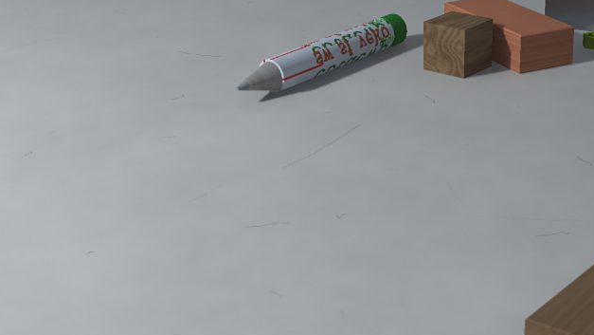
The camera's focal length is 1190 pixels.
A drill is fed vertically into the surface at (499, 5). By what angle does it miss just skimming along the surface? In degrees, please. 90 degrees.
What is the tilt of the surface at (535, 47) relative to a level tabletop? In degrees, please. 90 degrees.
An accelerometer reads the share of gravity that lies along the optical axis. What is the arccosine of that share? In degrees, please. 67 degrees.
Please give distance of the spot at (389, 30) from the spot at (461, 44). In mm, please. 61 mm.
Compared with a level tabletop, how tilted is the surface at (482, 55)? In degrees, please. 90 degrees.
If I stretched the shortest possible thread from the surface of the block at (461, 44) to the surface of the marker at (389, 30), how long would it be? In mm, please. 33 mm.
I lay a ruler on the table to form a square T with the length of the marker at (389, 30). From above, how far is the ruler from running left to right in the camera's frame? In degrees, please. 42 degrees.
